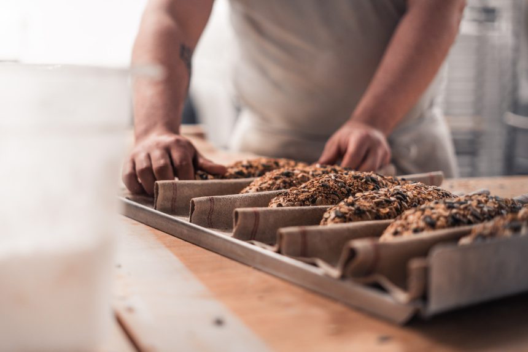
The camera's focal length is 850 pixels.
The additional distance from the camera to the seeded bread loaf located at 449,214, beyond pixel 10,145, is 26.0 centimeters.
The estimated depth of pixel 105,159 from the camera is 85.9 centimeters.
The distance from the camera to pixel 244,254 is 113.5 centimeters.
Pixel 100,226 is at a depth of 86.1 centimeters.
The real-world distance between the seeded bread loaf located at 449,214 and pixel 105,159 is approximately 46.2 centimeters.
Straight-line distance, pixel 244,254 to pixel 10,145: 40.1 centimeters.
